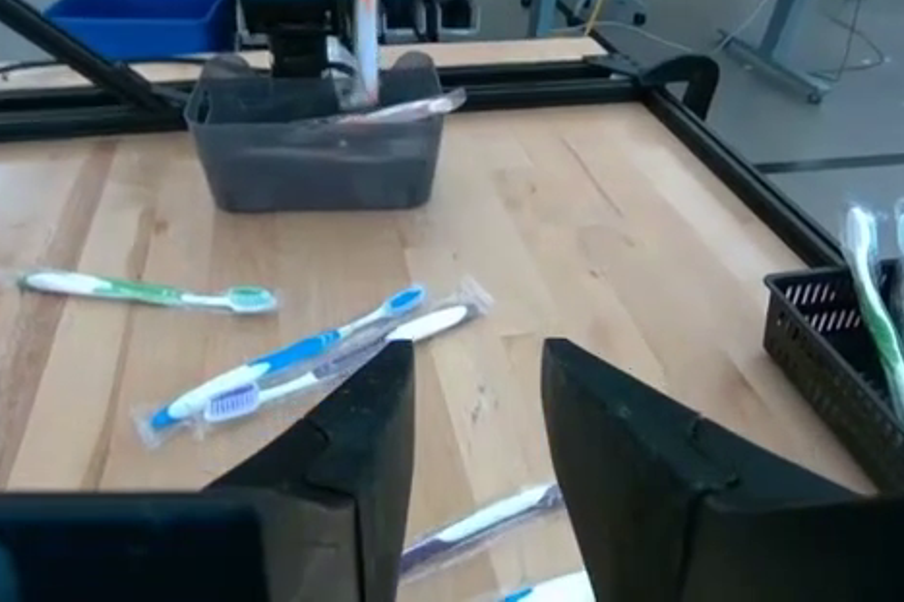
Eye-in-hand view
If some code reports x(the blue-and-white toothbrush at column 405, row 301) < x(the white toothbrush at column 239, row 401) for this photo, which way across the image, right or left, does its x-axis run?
Left.

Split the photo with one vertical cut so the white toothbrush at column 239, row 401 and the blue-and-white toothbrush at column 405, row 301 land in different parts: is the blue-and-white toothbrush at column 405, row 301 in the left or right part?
Right.

